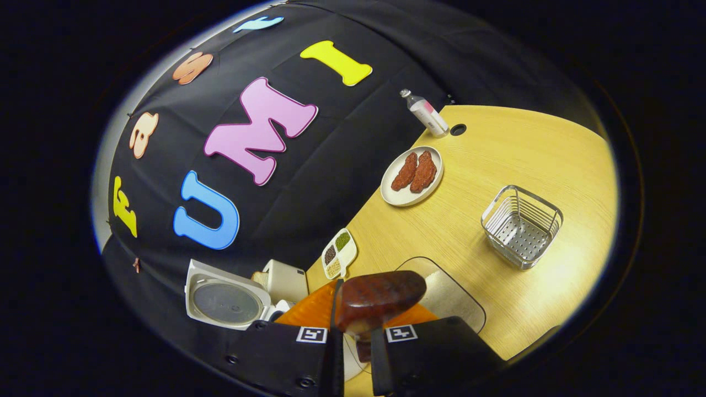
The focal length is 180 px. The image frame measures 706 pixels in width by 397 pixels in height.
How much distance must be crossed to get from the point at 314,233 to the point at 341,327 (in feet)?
2.166

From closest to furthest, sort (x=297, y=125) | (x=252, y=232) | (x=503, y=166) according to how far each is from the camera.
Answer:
(x=503, y=166)
(x=297, y=125)
(x=252, y=232)

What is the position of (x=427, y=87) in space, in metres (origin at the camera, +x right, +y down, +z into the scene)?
(0.350, -0.626, 0.622)

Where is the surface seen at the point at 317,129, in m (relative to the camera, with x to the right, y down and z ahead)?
(-0.127, -0.293, 0.566)

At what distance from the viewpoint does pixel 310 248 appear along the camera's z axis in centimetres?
72.3

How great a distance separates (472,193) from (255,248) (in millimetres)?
784

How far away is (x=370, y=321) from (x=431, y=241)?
0.310 metres

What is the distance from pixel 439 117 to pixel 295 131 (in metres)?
0.466

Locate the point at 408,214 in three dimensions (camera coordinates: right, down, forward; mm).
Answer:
(137, 33, 425)

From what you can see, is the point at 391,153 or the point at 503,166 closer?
the point at 503,166

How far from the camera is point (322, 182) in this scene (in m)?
0.643

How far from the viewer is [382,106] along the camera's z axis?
23.65 inches

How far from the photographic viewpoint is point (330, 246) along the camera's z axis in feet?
1.992

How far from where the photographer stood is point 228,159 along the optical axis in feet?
1.646

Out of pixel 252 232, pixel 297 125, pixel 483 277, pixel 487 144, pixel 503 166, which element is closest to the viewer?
pixel 483 277

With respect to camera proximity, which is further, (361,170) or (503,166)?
(361,170)

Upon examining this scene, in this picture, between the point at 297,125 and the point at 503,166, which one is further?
the point at 297,125

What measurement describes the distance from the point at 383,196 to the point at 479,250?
0.318 metres

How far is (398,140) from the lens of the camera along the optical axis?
0.668 meters

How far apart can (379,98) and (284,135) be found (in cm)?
40.0

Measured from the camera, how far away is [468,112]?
402mm

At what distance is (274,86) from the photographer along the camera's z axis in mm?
453

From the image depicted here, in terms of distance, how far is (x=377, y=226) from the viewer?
49.6 cm
